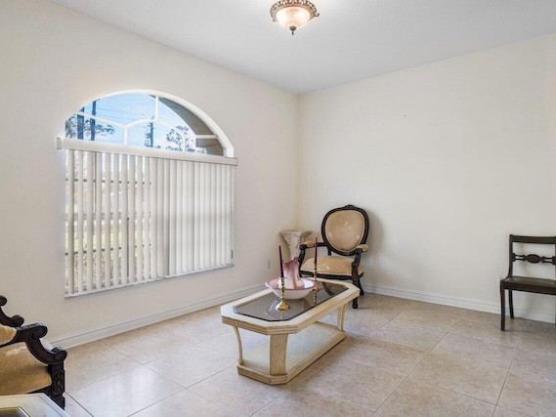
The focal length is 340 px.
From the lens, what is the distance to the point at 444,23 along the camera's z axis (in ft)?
9.99

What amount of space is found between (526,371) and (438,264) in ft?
5.44

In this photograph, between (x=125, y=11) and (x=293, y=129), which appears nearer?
(x=125, y=11)

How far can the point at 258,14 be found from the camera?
113 inches

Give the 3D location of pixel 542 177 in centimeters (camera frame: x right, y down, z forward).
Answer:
(260, -31, 333)

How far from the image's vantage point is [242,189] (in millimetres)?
4246

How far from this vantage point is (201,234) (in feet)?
12.4

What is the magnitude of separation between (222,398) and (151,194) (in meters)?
1.99

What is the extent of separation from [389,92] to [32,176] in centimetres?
389

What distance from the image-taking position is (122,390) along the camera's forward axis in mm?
2134

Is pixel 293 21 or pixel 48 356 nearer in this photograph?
pixel 48 356

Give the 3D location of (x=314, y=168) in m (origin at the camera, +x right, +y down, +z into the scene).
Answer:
(0.53, -0.59, 4.97)

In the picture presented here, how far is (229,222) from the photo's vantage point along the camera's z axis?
4076 millimetres

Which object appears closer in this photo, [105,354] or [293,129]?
[105,354]

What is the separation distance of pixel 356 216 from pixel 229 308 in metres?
2.45

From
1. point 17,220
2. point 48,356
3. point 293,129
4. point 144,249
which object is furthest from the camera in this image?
point 293,129

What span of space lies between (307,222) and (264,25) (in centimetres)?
279

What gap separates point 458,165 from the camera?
3.79 meters

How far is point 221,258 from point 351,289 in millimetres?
1665

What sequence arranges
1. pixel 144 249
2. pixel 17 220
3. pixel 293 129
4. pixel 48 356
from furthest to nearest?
1. pixel 293 129
2. pixel 144 249
3. pixel 17 220
4. pixel 48 356

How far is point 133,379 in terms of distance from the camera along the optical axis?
2.26 meters

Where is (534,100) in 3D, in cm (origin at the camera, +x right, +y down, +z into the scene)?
(254, -107, 336)

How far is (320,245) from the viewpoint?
4.49m
